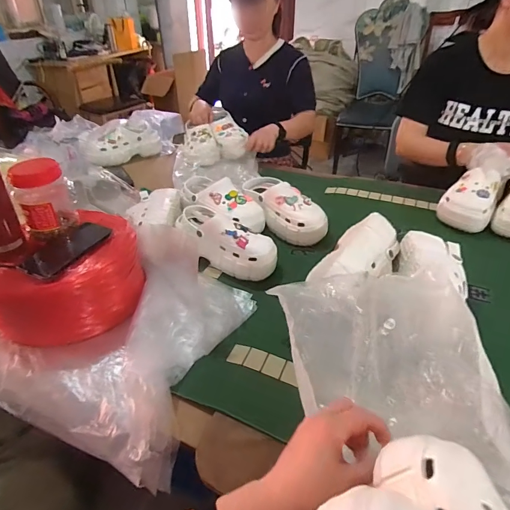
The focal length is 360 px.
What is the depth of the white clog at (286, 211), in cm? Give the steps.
Edge pixels: (248, 180), (321, 241)
Physical span ≈ 23.1 cm
Span in the image = √((321 - 248)² + (241 - 180)²) = 95 px
Distance from the camera = focal length × physical span / span in the image = 360 × 23.1 / 95 = 87.5 cm
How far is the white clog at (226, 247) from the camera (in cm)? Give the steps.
Edge pixels: (176, 219), (275, 269)
Physical span ≈ 24.1 cm
Span in the image = √((275 - 176)² + (269 - 219)²) = 111 px
Distance from the camera = focal length × physical span / span in the image = 360 × 24.1 / 111 = 78.2 cm
